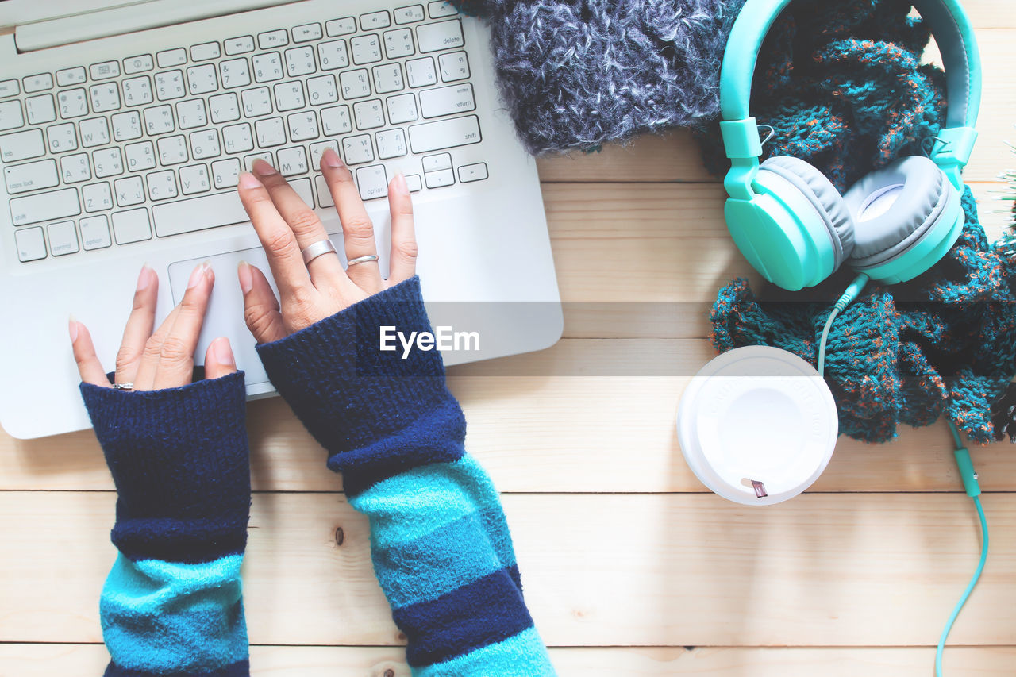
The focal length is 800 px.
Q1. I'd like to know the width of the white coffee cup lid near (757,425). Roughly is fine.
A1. Around 9 cm across.

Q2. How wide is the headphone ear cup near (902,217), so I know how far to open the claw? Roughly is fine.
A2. 7 cm

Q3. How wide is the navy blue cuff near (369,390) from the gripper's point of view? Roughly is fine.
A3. About 9 cm, judging by the image.

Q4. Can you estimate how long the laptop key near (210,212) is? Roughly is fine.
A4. around 9 cm

